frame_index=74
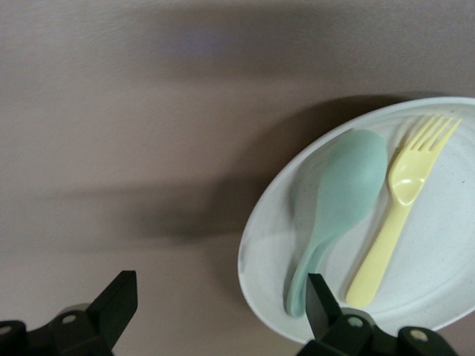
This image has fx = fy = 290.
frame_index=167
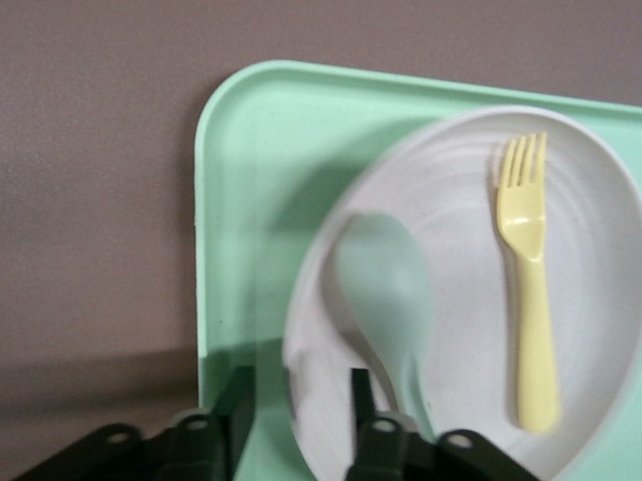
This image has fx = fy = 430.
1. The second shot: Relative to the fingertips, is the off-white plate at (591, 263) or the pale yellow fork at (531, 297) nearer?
the pale yellow fork
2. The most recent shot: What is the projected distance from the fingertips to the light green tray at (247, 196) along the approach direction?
1.2 cm
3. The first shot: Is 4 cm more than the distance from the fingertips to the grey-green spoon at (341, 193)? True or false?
false
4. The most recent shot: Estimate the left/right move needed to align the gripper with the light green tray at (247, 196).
left by 2.2 cm
